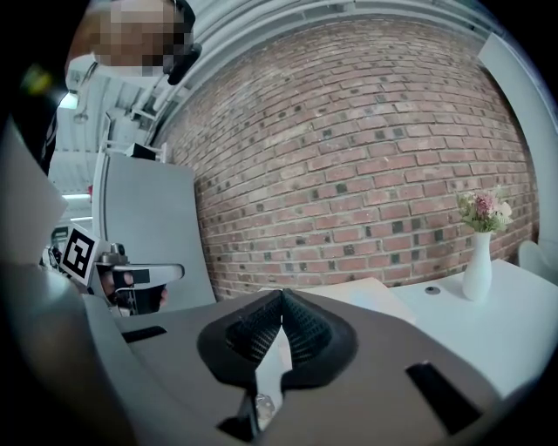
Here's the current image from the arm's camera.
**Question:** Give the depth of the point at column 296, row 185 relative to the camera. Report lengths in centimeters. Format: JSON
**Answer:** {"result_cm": 54.8}

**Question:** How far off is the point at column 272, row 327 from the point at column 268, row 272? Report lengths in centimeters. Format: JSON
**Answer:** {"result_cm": 58.3}

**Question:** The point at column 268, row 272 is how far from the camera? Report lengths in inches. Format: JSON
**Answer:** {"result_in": 25.5}

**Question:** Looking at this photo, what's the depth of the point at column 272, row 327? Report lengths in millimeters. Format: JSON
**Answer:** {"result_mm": 90}

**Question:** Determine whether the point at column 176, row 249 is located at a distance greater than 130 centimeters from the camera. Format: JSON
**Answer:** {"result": false}

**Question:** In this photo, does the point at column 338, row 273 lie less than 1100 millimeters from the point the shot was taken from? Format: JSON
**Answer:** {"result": true}

